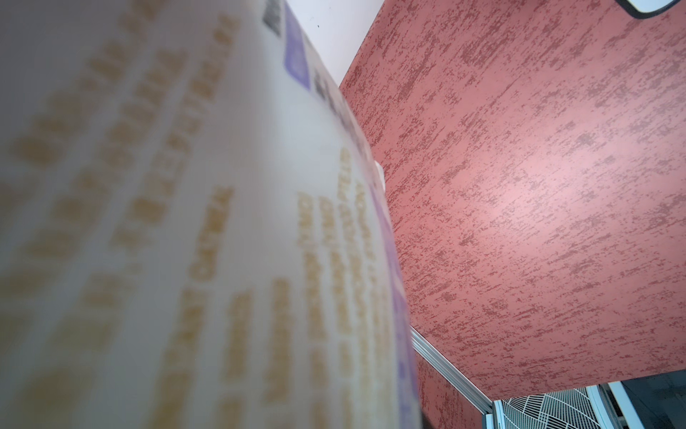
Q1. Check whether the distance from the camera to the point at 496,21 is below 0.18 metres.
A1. no

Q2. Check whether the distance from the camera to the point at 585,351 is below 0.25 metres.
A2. no

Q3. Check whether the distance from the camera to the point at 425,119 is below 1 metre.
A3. yes

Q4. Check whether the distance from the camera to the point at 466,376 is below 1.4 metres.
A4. yes

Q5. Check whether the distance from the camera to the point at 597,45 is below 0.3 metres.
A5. no

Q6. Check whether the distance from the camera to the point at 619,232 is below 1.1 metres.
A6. yes

